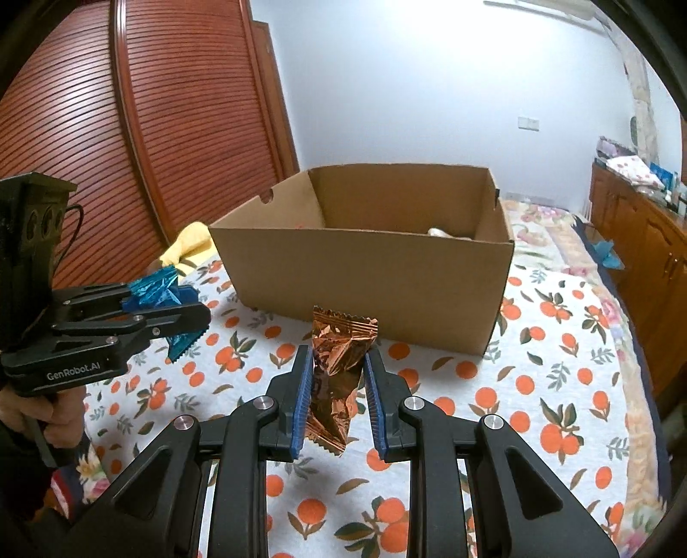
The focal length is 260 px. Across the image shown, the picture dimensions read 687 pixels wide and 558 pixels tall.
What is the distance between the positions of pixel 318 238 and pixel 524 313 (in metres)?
0.241

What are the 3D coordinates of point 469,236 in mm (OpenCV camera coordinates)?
(207, -74, 372)

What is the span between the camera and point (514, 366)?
0.197 meters

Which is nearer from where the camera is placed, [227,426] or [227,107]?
[227,426]

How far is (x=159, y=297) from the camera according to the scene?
0.494 ft

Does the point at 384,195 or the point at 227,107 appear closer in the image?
the point at 384,195

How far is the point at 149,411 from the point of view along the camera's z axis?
216 mm

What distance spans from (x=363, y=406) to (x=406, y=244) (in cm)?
13.6

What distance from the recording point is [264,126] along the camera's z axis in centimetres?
108.9

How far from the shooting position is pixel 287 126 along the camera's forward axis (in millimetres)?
1959

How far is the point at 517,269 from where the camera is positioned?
0.305 meters

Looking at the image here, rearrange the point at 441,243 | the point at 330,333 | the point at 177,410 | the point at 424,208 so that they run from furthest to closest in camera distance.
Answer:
the point at 424,208 → the point at 177,410 → the point at 441,243 → the point at 330,333

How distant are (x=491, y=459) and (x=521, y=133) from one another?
6.953 ft

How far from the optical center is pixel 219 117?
84.9cm

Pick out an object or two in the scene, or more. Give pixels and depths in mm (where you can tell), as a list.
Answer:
- ribbed wooden door [107, 150]
- blue snack [157, 290]: 150 mm
- copper foil snack [337, 378]: 111 mm

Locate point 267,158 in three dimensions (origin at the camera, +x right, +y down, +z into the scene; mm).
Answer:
(-336, -616, 1157)

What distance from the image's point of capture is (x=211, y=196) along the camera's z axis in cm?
91.4

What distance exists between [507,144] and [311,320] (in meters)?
1.988
